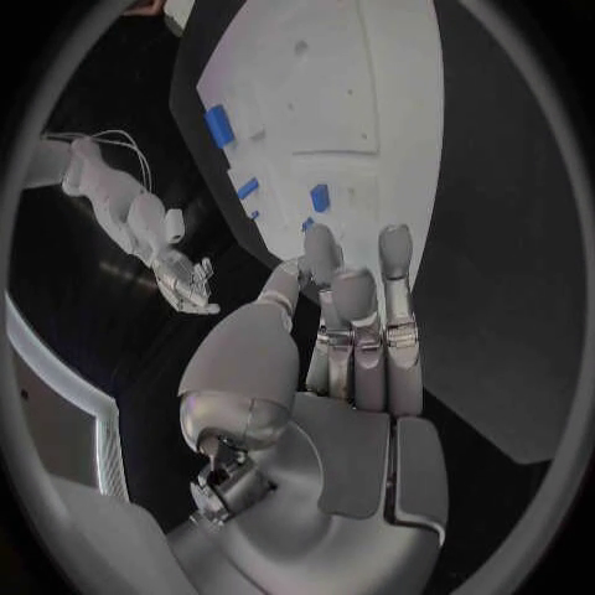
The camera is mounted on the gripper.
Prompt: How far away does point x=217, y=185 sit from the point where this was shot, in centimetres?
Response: 46.1 centimetres.

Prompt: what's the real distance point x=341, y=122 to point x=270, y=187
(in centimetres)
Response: 15.9 centimetres.

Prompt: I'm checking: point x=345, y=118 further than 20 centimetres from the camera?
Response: No.

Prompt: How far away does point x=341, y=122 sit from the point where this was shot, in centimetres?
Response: 10.7 centimetres.

